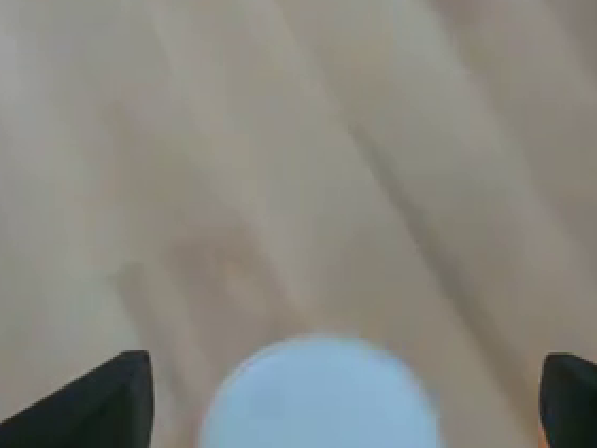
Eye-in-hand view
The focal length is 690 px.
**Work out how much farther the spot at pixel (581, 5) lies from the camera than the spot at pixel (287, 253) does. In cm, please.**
6.8 centimeters

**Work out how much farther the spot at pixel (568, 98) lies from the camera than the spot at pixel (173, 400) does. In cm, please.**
7.2 centimeters

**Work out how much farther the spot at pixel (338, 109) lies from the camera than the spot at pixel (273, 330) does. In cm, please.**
4.0 centimeters

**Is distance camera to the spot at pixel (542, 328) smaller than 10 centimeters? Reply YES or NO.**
NO

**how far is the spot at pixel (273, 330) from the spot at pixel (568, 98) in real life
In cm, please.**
16.1 centimeters

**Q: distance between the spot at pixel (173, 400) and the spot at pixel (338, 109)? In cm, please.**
12.9 centimeters

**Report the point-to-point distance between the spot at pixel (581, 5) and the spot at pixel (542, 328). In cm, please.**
15.5 centimeters

